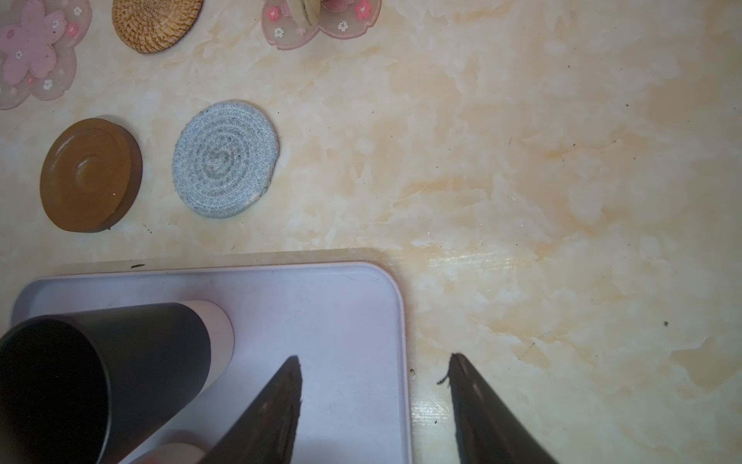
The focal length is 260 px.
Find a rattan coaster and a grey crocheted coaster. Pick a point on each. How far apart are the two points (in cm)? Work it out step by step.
Rattan coaster: pixel (150, 23), depth ≈ 27.5 cm
Grey crocheted coaster: pixel (225, 157), depth ≈ 24.3 cm
Offset across the image ≈ 17.1 cm
Depth offset = 27.5 - 24.3 = 3.2 cm
Total distance = √(offset across the image² + depth offset²) = √(17.1² + 3.2²) = 17.4 cm
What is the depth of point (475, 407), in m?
0.071
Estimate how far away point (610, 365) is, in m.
0.186
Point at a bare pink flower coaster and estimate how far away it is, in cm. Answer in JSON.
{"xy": [346, 16], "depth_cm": 24.7}
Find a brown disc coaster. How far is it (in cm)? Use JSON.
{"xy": [91, 171], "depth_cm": 26.6}
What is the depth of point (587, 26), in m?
0.213
